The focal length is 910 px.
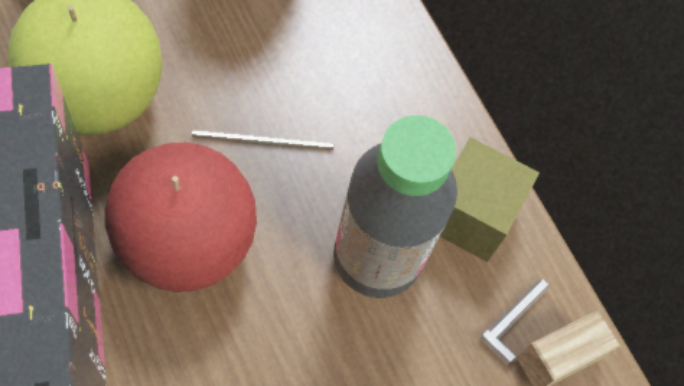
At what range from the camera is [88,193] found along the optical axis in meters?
0.464

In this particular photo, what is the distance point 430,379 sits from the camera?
45.1 cm

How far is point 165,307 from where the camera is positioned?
0.453 m

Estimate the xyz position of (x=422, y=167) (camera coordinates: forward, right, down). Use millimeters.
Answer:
(362, 32, -10)

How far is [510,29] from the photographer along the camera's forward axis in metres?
1.156

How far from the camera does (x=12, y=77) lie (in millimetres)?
386

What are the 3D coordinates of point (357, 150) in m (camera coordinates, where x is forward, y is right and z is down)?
(0.500, 0.008, -0.023)

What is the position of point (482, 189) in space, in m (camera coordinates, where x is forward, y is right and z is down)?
(0.454, 0.069, -0.002)

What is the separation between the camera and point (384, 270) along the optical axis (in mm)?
428

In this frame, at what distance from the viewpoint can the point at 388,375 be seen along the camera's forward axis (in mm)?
450

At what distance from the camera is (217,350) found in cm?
44.7

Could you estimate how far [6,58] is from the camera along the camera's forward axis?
50.3cm
